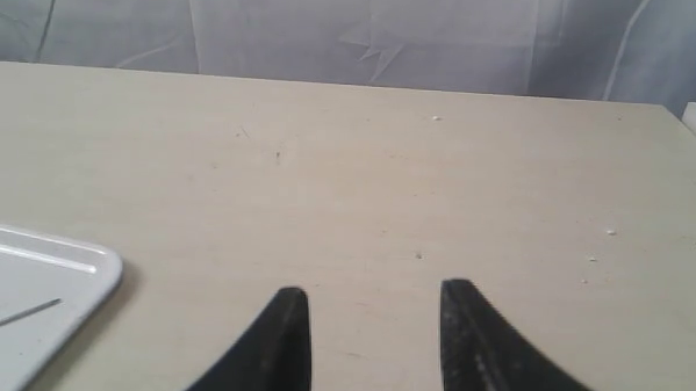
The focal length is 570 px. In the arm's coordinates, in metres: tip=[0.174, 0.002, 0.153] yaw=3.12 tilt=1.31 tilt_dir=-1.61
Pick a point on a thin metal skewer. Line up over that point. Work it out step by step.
Thin metal skewer: at (31, 311)
Going straight down, the gripper lands: below the image
Gap right in the image ≈ -0.187 m
Gap up in the image ≈ 0.160 m
Image right, in the arm's axes = (cos(yaw), sin(yaw)) = (cos(3.12), sin(3.12)) = (-1.000, 0.022)
Image up, in the arm's axes = (-sin(yaw), cos(yaw)) = (-0.022, -1.000)
Move = gap right × image right + gap up × image up = -0.187 × (-1.000, 0.022) + 0.160 × (-0.022, -1.000) = (0.183, -0.164) m
Target = tip + move = (0.174, 0.002) + (0.183, -0.164) = (0.357, -0.162) m
Distance to move = √(0.183² + (-0.164)²) = 0.246 m
Lined up already (within 0.02 m)? 0.246 ≥ 0.02, so no
